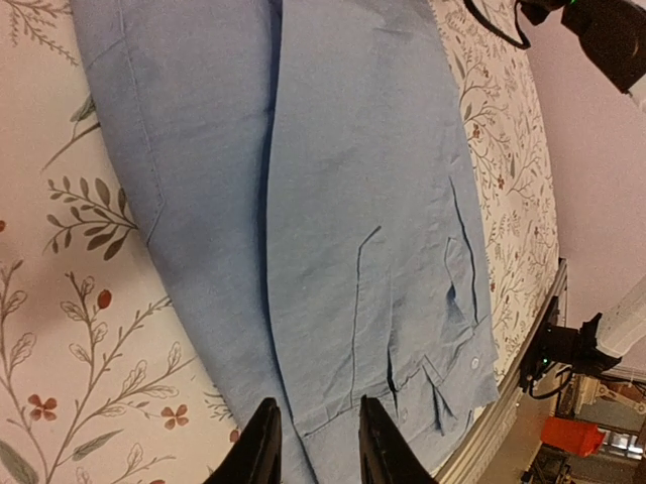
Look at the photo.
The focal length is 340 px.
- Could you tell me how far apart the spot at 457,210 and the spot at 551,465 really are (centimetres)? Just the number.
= 346.8
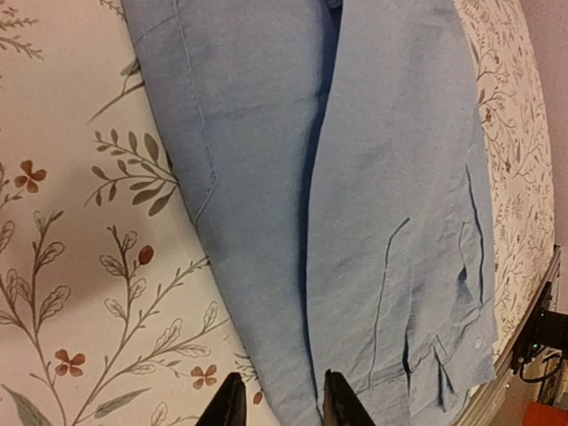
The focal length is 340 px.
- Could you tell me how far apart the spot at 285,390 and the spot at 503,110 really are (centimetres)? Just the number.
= 36.1
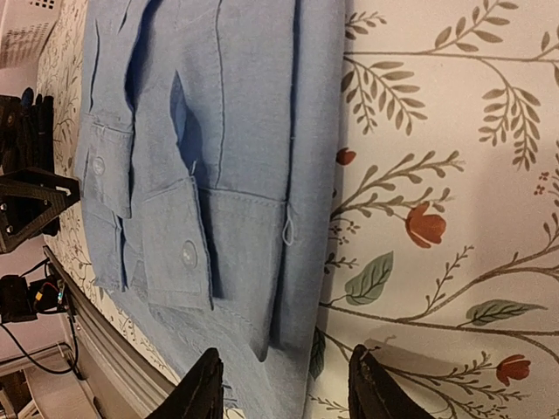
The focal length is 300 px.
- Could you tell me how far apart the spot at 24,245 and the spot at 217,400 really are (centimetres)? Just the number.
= 80.4
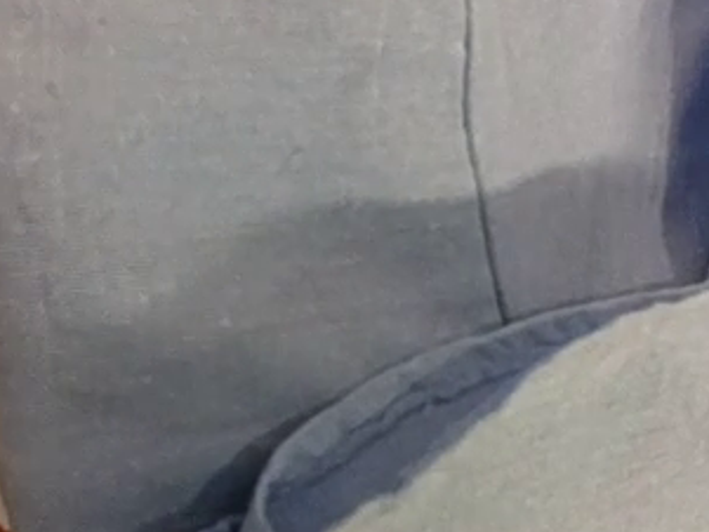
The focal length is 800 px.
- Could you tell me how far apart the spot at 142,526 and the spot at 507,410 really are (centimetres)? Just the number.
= 5.0
